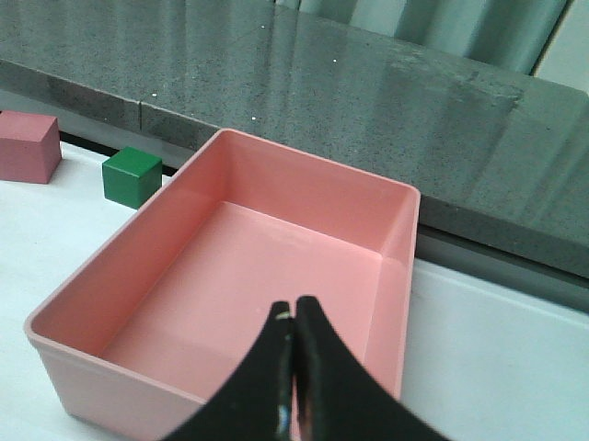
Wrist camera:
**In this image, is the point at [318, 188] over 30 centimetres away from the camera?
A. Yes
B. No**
A

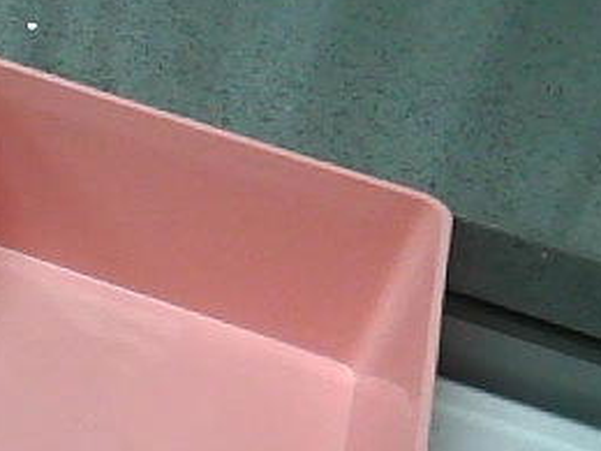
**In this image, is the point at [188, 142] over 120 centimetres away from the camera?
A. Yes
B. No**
B

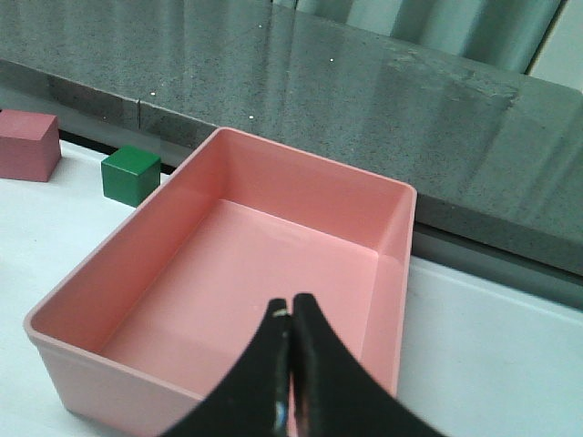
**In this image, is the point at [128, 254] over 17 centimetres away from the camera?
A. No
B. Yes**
B

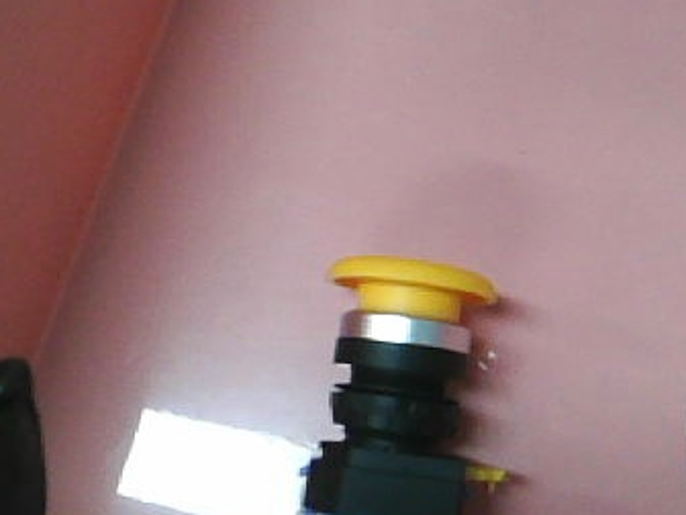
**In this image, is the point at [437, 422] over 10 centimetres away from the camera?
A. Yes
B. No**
A

